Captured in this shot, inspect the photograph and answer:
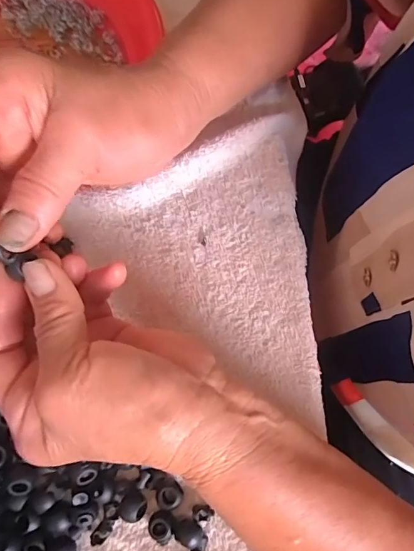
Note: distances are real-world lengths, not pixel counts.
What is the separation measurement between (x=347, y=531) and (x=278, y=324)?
0.409ft

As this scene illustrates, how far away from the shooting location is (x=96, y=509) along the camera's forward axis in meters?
0.246

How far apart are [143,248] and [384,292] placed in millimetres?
166

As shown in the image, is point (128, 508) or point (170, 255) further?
point (170, 255)

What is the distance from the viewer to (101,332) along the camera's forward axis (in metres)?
0.237

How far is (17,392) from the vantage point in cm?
20.0

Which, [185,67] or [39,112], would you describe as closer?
[39,112]

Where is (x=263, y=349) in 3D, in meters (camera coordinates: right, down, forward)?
(0.038, 0.048, 0.269)

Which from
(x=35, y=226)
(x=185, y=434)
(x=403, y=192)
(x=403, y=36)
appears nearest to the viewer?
(x=185, y=434)

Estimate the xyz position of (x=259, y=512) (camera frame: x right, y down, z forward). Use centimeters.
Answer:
(2.3, 10.3, 18.0)

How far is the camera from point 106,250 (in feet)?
1.000

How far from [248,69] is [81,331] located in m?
0.188

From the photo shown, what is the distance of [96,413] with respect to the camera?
0.177 meters

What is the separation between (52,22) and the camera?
0.358m

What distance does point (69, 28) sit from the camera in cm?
35.8

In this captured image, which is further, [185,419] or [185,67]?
[185,67]

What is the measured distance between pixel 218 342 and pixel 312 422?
0.077 m

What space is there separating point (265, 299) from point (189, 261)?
59mm

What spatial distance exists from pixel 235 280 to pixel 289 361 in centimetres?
6.4

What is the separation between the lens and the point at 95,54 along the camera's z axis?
35.1 cm

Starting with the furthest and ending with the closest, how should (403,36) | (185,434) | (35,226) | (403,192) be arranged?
1. (403,36)
2. (403,192)
3. (35,226)
4. (185,434)

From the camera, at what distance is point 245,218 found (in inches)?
11.71

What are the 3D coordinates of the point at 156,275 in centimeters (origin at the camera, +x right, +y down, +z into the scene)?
(-3.3, 0.1, 29.5)
